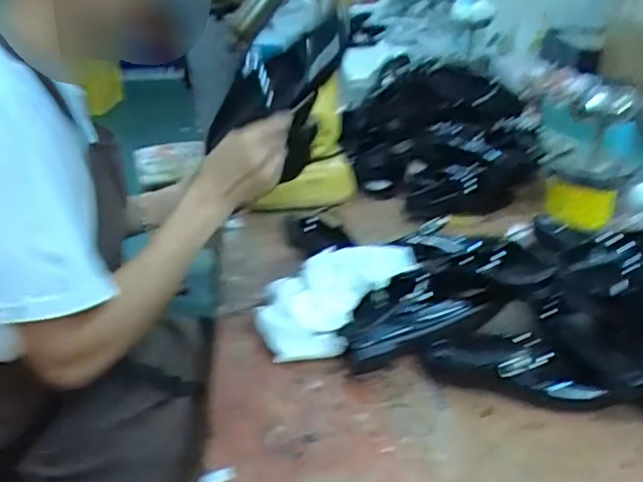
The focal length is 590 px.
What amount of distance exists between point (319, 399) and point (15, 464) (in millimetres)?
356

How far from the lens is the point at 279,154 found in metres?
0.653

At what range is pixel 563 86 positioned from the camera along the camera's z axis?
153.2 cm

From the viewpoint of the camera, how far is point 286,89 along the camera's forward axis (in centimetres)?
65.8

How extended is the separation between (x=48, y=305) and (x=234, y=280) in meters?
0.410

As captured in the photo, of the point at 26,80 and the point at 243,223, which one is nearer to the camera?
the point at 26,80

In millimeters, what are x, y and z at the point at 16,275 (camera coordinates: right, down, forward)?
(-274, 31, 531)

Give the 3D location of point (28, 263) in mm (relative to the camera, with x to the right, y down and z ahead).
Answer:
(-262, 20, 528)

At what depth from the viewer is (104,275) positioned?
55.3 cm

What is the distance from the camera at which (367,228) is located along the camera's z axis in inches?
44.44

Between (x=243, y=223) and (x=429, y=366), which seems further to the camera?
(x=243, y=223)

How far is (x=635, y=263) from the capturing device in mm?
726

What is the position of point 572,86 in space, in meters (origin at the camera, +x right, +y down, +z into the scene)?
(0.648, -0.397, 1.522)

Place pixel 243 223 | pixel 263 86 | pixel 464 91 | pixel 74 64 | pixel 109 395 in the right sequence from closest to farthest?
1. pixel 263 86
2. pixel 109 395
3. pixel 74 64
4. pixel 243 223
5. pixel 464 91

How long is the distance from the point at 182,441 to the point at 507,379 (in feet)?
1.268

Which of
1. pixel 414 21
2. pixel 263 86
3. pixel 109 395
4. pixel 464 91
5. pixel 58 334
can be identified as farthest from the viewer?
pixel 414 21

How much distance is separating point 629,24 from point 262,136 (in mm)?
1233

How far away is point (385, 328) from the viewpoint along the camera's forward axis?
0.696m

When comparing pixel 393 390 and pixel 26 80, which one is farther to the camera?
pixel 393 390

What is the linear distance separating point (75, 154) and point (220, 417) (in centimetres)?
31.6

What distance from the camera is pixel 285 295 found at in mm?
822

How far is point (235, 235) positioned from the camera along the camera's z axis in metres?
1.110

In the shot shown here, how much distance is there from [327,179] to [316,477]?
0.650m
